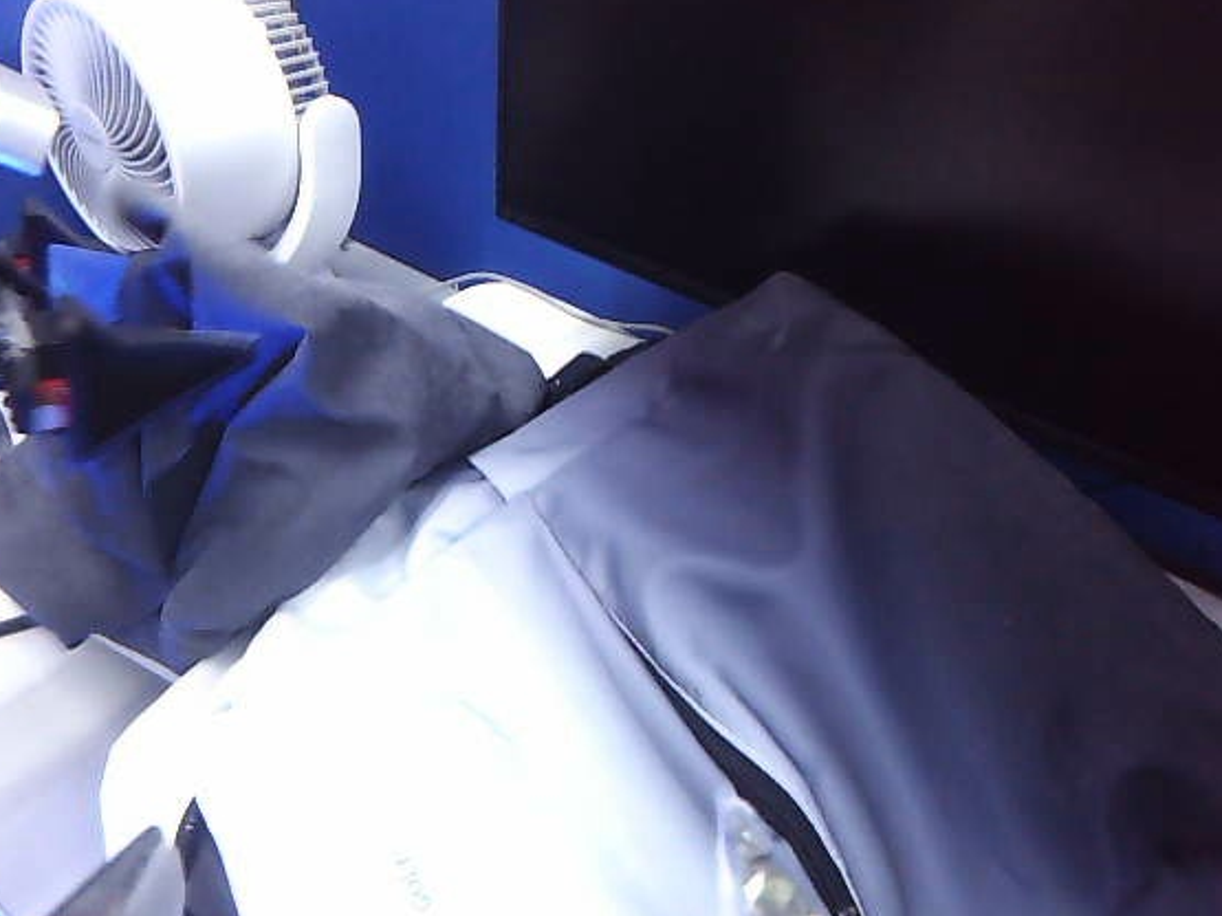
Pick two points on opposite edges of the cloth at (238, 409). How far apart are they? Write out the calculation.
Actual size ~ 27.4 cm
Edge pixels: (5, 587), (398, 289)
Apparent size = sqrt((398 - 5)**2 + (587 - 289)**2) = 493 px
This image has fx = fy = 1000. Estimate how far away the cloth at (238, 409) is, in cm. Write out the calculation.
Depth = focal length * actual size / apparent size = 1000 * 27.4 / 493 = 55.6 cm
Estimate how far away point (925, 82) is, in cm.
46.5
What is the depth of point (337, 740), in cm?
43.3
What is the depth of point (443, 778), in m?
0.42
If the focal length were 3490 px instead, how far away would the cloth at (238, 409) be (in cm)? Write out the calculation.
Depth = focal length * actual size / apparent size = 3490 * 27.4 / 493 = 194.0 cm
